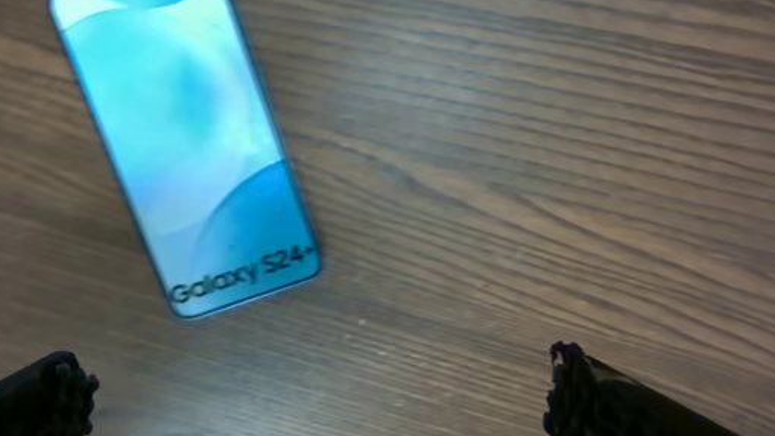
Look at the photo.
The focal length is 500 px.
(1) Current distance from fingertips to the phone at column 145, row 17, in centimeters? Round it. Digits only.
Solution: 18
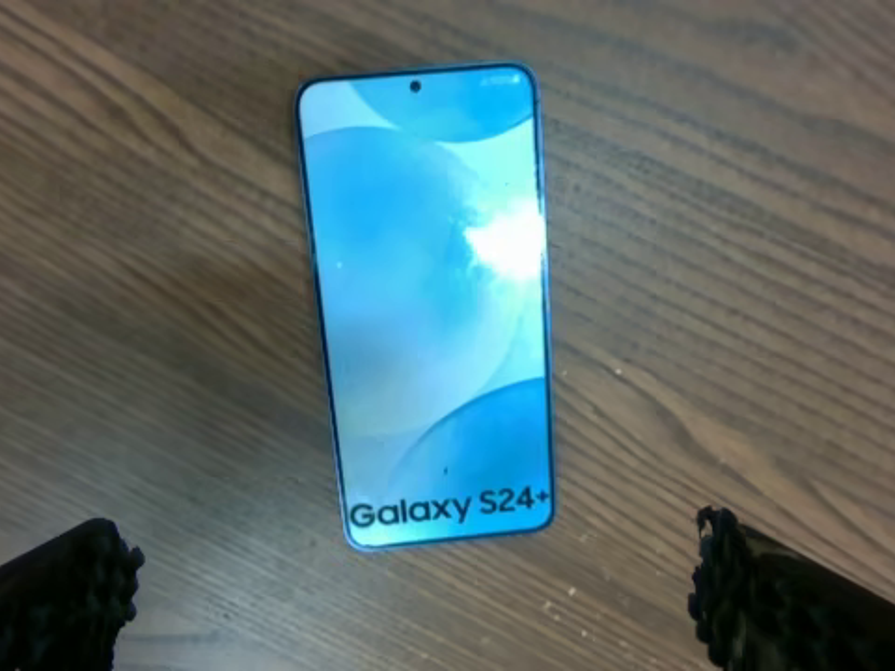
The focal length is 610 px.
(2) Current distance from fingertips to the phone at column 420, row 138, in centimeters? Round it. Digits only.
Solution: 13
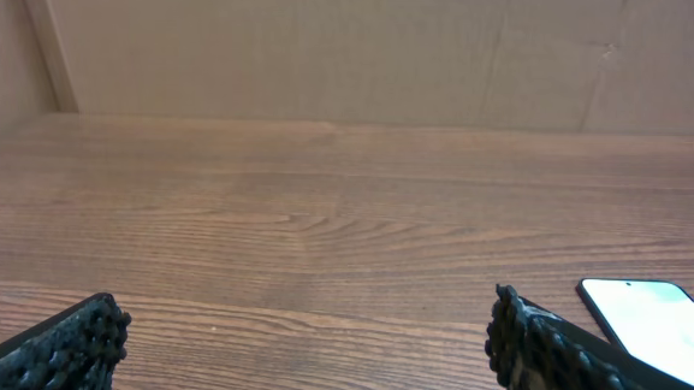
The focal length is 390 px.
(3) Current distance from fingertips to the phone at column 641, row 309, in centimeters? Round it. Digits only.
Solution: 32
